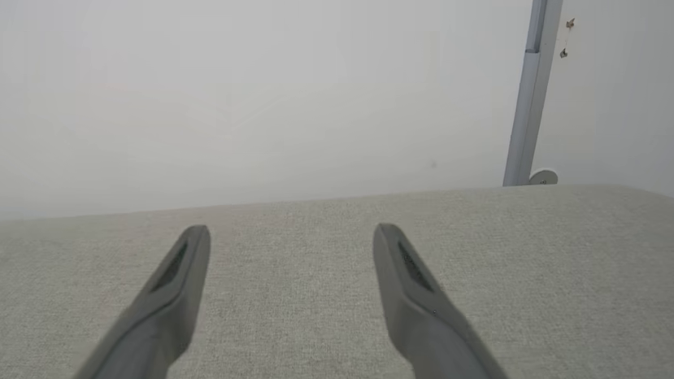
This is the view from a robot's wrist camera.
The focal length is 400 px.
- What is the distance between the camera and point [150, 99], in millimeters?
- about 483 millimeters
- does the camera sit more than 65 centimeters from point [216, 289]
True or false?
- false
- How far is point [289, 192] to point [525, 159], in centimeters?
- about 34.3 centimeters
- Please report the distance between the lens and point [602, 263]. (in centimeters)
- about 32.0 centimeters
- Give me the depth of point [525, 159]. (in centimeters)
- about 61.6 centimeters
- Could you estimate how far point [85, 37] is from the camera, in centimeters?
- about 43.3 centimeters
